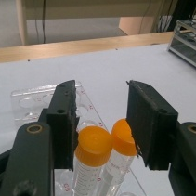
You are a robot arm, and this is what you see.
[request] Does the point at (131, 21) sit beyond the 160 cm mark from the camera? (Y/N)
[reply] Y
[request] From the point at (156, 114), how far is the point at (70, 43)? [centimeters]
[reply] 46
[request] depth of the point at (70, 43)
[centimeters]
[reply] 51
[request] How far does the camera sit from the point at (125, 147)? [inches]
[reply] 5
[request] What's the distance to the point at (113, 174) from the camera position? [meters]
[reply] 0.13
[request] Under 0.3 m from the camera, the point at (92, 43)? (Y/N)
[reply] N
